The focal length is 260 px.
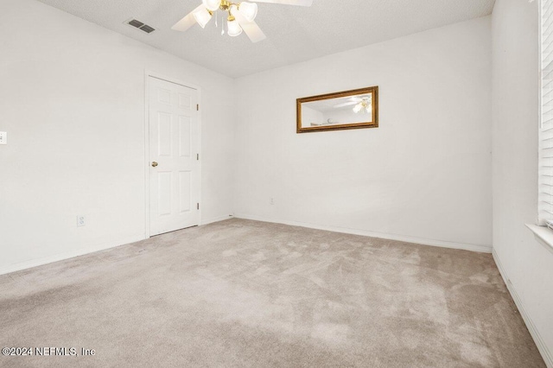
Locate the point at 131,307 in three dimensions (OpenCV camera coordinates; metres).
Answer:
(-1.01, 0.86, 1.80)

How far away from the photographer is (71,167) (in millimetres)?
2812

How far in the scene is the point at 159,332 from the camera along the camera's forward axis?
5.00 feet

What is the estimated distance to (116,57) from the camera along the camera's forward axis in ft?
10.4

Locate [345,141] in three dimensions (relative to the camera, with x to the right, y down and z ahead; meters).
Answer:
(1.01, -0.63, 3.79)

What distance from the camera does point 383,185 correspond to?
11.5 ft

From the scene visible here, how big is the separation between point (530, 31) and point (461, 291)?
71.3 inches

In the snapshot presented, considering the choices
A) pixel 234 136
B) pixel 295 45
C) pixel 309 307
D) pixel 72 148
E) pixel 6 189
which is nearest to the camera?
pixel 309 307

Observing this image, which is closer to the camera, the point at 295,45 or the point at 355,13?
the point at 355,13

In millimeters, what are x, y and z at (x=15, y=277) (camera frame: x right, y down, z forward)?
(-2321, 832, 2295)

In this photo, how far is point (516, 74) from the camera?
6.06 ft

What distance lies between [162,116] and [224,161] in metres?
1.39

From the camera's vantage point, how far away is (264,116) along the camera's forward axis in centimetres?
459

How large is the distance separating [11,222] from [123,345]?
2012 millimetres

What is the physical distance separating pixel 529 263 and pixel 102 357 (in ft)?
8.08

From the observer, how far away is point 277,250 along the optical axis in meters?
3.01

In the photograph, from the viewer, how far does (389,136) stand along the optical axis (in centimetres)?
345

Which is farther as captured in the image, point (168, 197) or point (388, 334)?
point (168, 197)

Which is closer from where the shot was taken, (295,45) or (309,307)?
(309,307)

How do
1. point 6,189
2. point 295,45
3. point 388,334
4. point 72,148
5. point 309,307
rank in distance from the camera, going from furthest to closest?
1. point 295,45
2. point 72,148
3. point 6,189
4. point 309,307
5. point 388,334

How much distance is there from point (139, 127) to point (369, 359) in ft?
11.6

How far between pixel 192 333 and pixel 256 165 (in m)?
3.43

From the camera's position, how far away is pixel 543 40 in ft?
4.50
